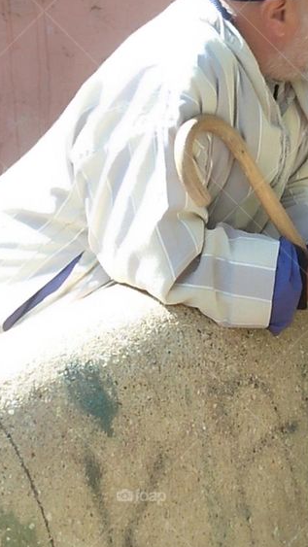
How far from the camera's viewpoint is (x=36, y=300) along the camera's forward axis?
9.10 ft

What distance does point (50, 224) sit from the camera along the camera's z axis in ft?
9.06

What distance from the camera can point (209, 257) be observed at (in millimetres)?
2512

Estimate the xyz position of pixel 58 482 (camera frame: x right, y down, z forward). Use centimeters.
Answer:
(-14, 30, 222)

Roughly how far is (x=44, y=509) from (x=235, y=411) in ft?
1.69

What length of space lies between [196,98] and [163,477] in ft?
2.04

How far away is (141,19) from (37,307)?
320 centimetres

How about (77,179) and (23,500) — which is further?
(77,179)

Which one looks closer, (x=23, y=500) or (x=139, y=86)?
(x=23, y=500)

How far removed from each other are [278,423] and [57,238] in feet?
1.69

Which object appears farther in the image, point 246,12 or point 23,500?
point 246,12

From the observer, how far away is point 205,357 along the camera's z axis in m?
2.54

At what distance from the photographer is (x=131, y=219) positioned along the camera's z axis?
2.53 m

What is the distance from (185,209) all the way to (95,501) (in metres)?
0.50

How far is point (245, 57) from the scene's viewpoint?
2.62 meters

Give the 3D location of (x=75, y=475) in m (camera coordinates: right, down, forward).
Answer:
(-0.12, 0.30, 2.26)

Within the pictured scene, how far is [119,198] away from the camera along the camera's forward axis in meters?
2.54

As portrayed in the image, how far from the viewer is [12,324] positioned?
2773 mm

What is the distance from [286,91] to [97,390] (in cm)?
75

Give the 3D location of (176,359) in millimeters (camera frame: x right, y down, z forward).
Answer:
(36, 141, 2488)

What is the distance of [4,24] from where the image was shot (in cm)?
619
